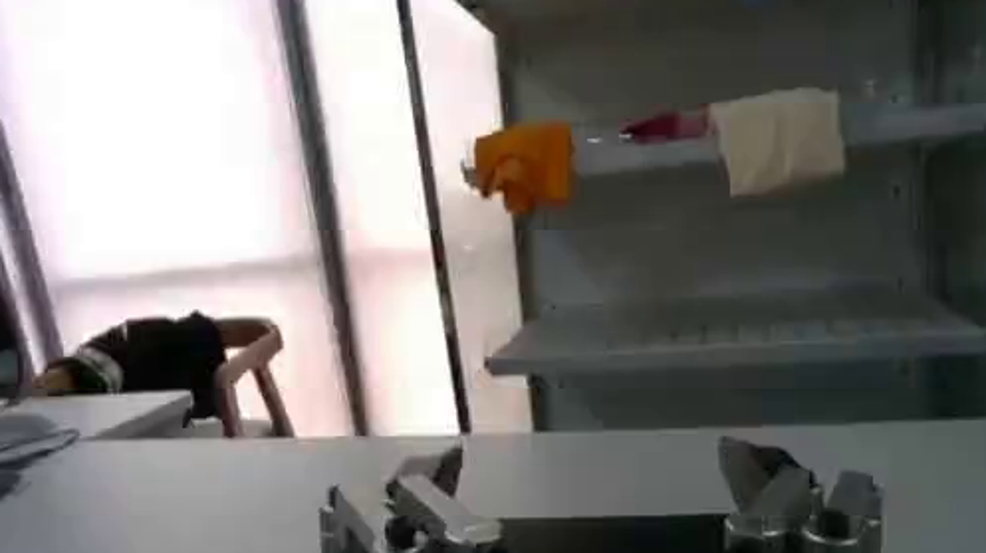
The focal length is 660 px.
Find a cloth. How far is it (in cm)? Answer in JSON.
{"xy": [780, 143], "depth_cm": 108.0}
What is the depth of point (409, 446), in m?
0.713
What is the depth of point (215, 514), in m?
0.597
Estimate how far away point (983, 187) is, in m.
1.323
